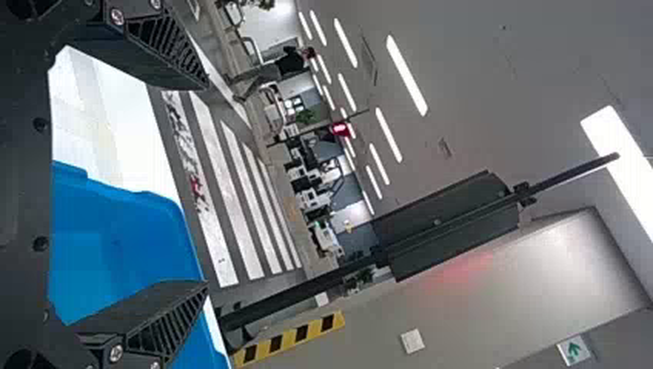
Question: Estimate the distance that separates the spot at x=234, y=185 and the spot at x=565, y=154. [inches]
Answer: 130.0in

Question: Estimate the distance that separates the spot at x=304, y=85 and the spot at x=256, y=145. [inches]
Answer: 95.8in

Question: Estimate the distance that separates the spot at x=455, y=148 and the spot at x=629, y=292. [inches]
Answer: 94.6in

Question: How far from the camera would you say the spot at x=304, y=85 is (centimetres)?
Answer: 831.7cm

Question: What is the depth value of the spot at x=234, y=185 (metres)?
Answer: 4.024m

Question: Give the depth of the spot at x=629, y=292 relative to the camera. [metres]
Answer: 2.152m

